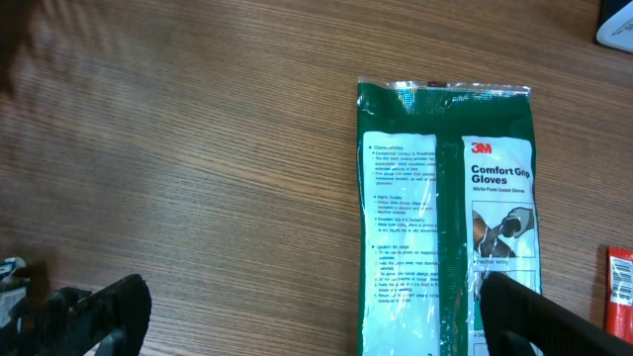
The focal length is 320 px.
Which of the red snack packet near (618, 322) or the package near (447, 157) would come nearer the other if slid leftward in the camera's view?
the red snack packet

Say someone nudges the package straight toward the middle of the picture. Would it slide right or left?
left

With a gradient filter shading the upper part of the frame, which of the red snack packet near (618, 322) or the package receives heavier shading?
the package

